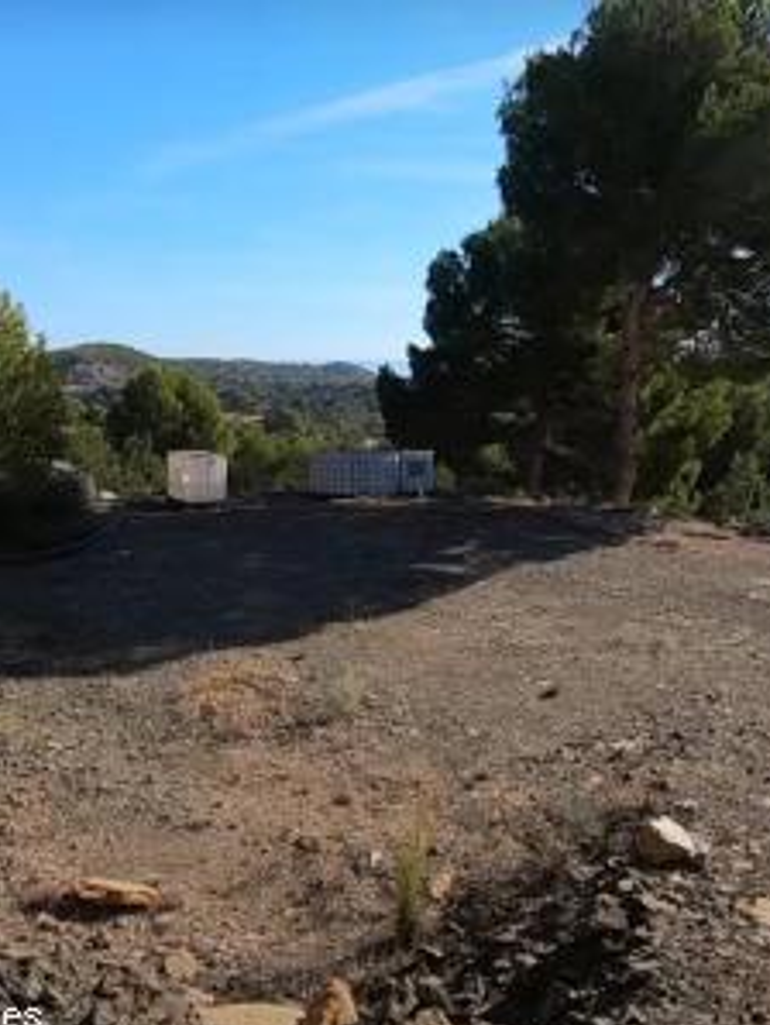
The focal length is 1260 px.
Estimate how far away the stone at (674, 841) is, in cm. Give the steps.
Edges: (633, 844), (706, 845)
Actual size ≈ 26.3 cm
Apparent size = √((706 - 633)² + (845 - 844)²) = 73 px
Depth = focal length · actual size / apparent size = 1260 · 26.3 / 73 = 453.9 cm
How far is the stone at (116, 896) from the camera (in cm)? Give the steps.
Edges: (68, 889), (165, 900)
Actual size ≈ 37.3 cm
Apparent size = √((165 - 68)² + (900 - 889)²) = 98 px
Depth = focal length · actual size / apparent size = 1260 · 37.3 / 98 = 479.6 cm
